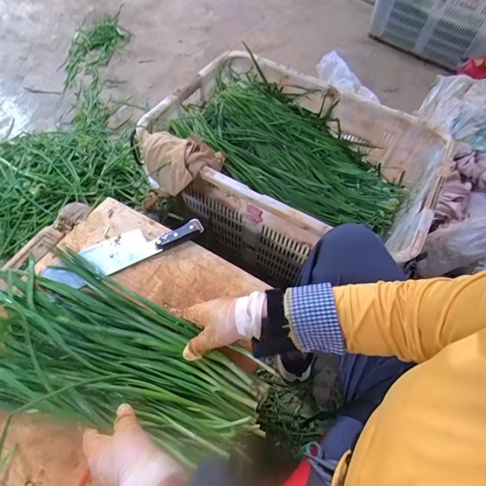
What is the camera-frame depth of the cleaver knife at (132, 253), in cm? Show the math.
Edge pixels: (55, 281), (193, 219)
Real size across the view ≈ 26.7 cm
Size in the image = √((193 − 55)² + (281 − 219)²) = 151 px
Focal length ≈ 330 px
Depth = focal length × real size / size in the image = 330 × 26.7 / 151 = 58.4 cm
